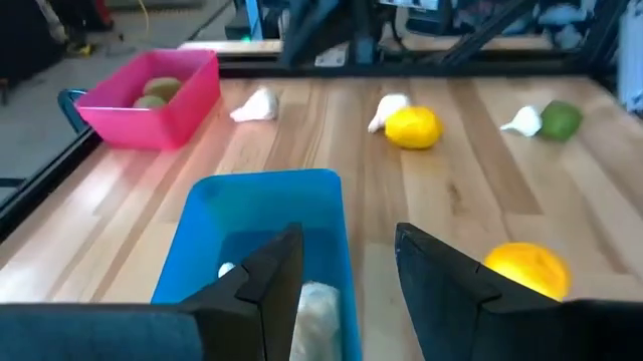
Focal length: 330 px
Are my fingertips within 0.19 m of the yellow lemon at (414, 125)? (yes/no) no
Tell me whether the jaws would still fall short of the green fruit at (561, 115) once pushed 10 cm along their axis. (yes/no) yes
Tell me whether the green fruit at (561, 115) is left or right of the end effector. Right for the green fruit at (561, 115).
